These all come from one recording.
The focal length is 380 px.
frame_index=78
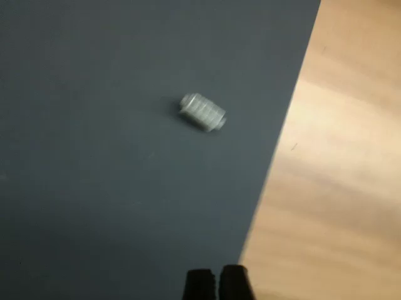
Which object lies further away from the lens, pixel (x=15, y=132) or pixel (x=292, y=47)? In terms of distance to the camera, between pixel (x=15, y=132) and pixel (x=292, y=47) the larger belongs to pixel (x=292, y=47).
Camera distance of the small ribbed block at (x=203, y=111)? The small ribbed block at (x=203, y=111) appears at a camera distance of 24.2 cm.
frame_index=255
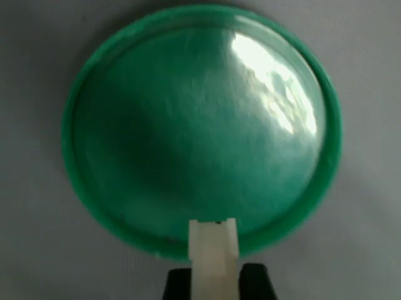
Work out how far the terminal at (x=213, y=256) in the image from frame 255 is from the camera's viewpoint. In camera coordinates, the terminal at (x=213, y=256) in the image from frame 255 has a depth of 10.4 cm.
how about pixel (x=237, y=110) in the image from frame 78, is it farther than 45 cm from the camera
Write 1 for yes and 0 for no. 0
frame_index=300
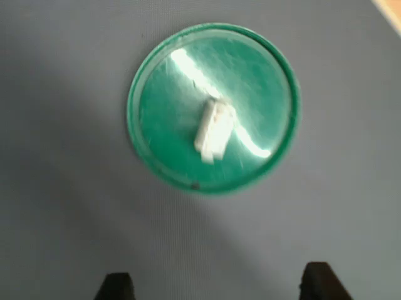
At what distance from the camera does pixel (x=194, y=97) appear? The depth at pixel (x=194, y=97) is 20.1 cm.
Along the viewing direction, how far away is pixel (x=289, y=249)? Pixel (x=289, y=249) is at a depth of 23.1 cm.
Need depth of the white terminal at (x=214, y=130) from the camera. The distance from the camera to the white terminal at (x=214, y=130) comes out to 18.4 cm.
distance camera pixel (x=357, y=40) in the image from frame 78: From where the picture was taken, pixel (x=357, y=40) in the image from frame 78 is about 28.9 cm away.
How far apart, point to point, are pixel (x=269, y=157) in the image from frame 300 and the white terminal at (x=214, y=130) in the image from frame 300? The real-world distance between pixel (x=269, y=157) in the image from frame 300 and the white terminal at (x=214, y=130) in the image from frame 300 is approximately 4.7 cm.
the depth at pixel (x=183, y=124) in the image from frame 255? Seen from the camera, pixel (x=183, y=124) in the image from frame 255 lies at a depth of 12.2 cm.
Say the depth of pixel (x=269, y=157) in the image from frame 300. Pixel (x=269, y=157) in the image from frame 300 is at a depth of 21.5 cm.
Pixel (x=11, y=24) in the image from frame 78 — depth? The photo places pixel (x=11, y=24) in the image from frame 78 at a depth of 23.7 cm.
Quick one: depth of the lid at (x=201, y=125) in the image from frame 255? The z-distance from the camera to the lid at (x=201, y=125) in the image from frame 255 is 12.3 cm.
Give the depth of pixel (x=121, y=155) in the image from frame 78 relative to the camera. The distance between the lens and pixel (x=121, y=155) in the image from frame 78 is 25.3 cm.
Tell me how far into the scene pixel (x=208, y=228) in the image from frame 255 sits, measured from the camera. Pixel (x=208, y=228) in the image from frame 255 lies at roughly 11.0 cm from the camera.
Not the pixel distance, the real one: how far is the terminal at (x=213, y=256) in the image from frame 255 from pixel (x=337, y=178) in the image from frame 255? From the terminal at (x=213, y=256) in the image from frame 255 to pixel (x=337, y=178) in the image from frame 255 it is 5.9 cm.
